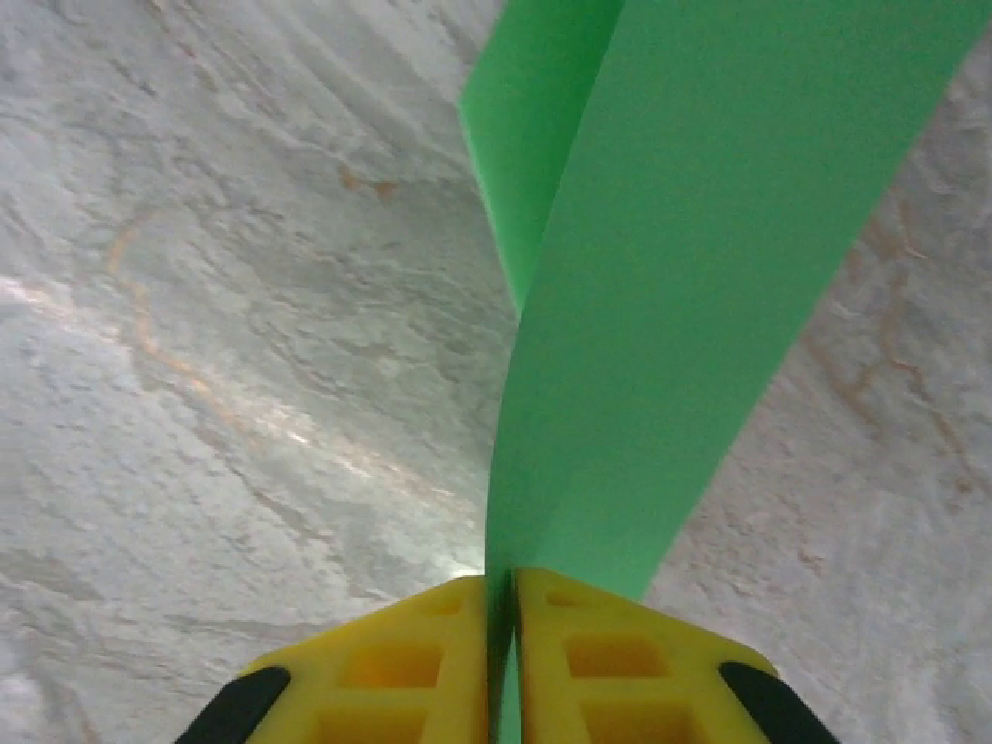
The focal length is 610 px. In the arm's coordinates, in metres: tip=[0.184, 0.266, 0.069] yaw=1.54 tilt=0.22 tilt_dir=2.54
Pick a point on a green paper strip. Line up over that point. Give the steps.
Green paper strip: at (746, 132)
Spot straight below the gripper: (474, 460)
Error right in the image ~ 0.061 m
Error up in the image ~ 0.074 m
Image right, in the arm's axes = (cos(yaw), sin(yaw)) = (cos(1.54), sin(1.54)) = (0.031, 1.000)
Image up, in the arm's axes = (-sin(yaw), cos(yaw)) = (-1.000, 0.031)
Move = error right * image right + error up * image up = 0.061 * (0.031, 1.000) + 0.074 * (-1.000, 0.031) = (-0.072, 0.063) m
Goal = tip + move = (0.184, 0.266) + (-0.072, 0.063) = (0.112, 0.329) m
Distance to move = sqrt((-0.072)**2 + 0.063**2) = 0.096 m
Lined up already (within 0.02 m)? 0.096 >= 0.02, so no
